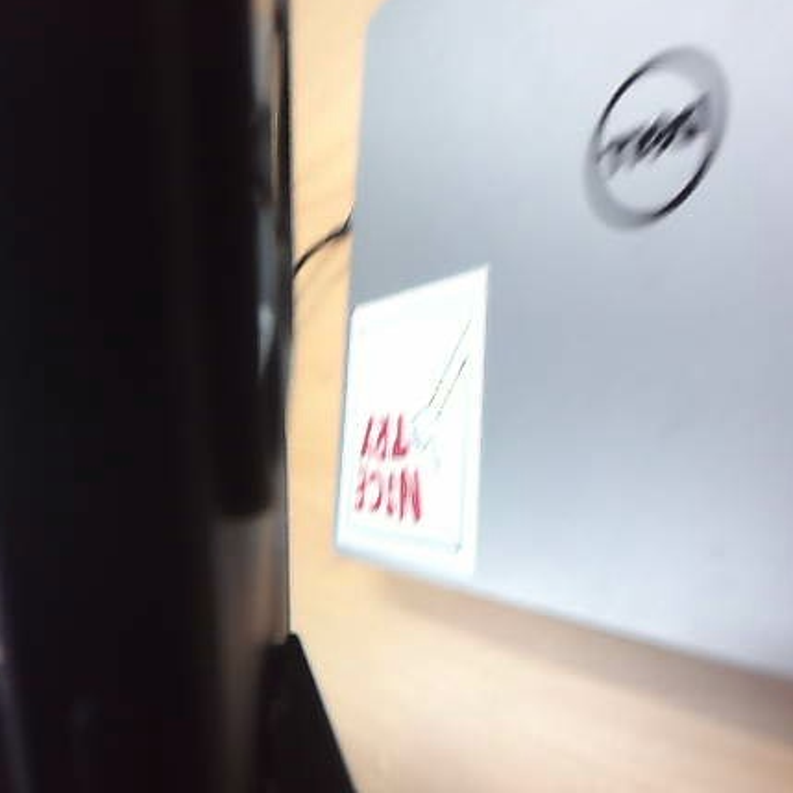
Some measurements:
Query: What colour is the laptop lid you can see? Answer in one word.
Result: Silver
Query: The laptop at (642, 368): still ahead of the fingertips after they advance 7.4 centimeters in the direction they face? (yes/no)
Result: yes
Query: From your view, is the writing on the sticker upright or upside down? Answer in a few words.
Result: It's upside down
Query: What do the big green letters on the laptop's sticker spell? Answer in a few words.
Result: The letters are red: NICE TRY
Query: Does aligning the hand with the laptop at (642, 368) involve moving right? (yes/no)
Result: yes
